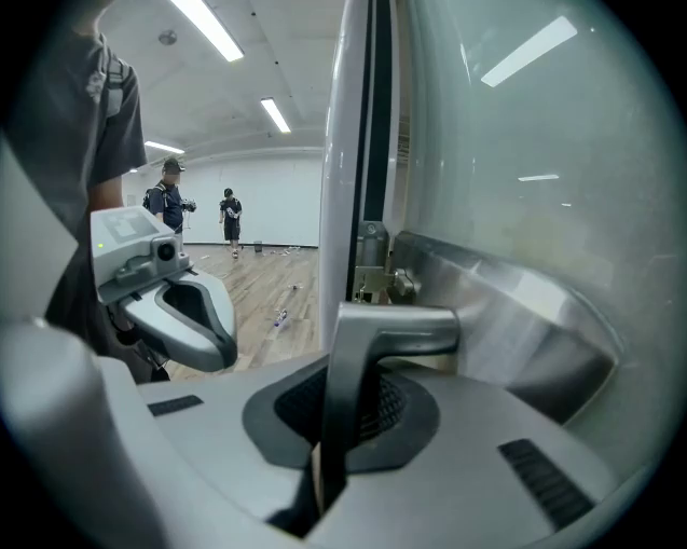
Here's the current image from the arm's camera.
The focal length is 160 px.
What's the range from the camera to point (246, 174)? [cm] 411.0 centimetres
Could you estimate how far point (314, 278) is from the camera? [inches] 113.7 inches
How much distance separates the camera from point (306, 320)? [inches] 68.9 inches
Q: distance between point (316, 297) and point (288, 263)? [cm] 161.3 centimetres
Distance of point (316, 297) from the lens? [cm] 227.9 centimetres
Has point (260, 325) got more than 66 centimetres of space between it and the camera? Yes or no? yes
